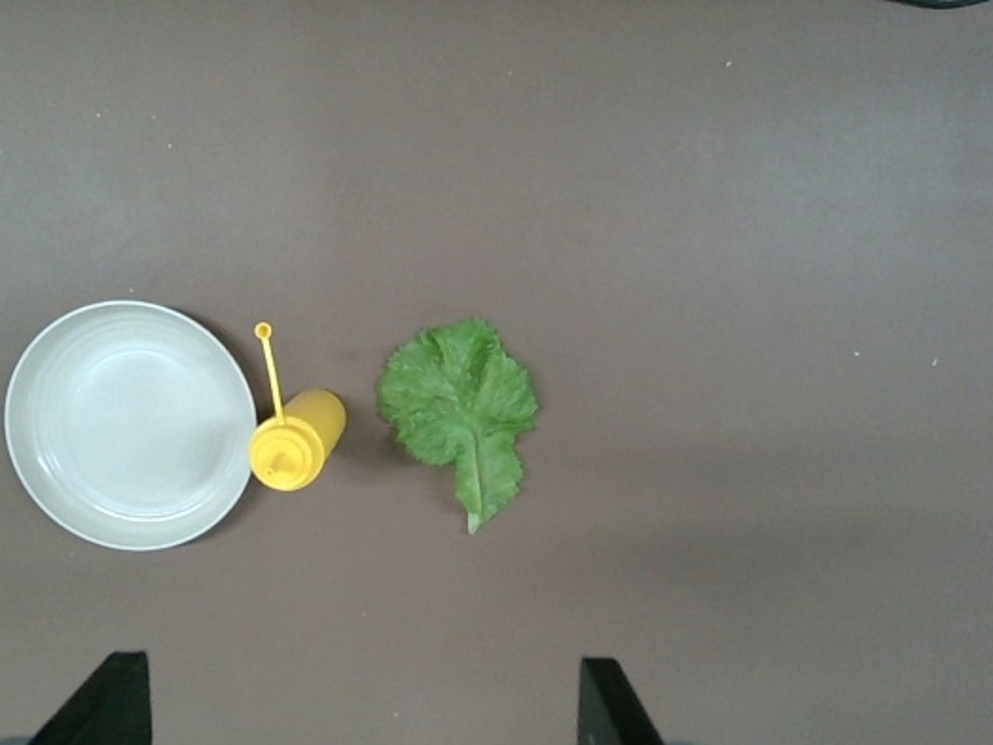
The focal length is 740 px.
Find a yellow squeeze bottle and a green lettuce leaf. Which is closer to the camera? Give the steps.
Yellow squeeze bottle: at (290, 442), depth ≈ 44.1 cm
Green lettuce leaf: at (455, 399), depth ≈ 57.2 cm
Comparison: 44.1 < 57.2
Closer to the camera: yellow squeeze bottle
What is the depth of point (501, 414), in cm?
57.3
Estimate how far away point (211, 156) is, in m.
0.560
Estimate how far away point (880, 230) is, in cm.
56.8
